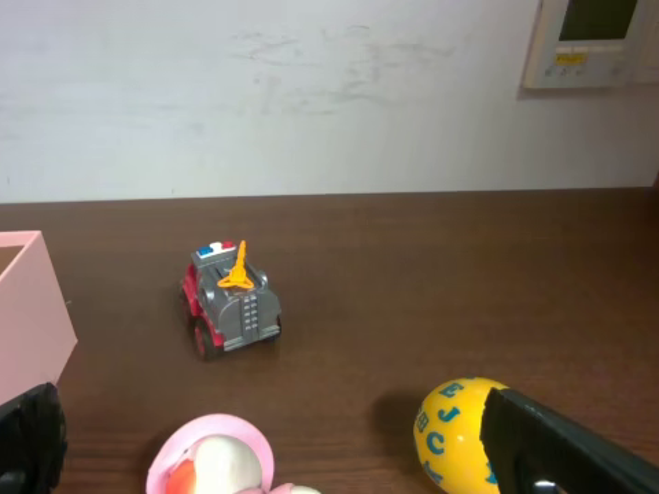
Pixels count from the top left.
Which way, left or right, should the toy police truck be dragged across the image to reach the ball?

right

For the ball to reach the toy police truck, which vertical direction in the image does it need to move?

up

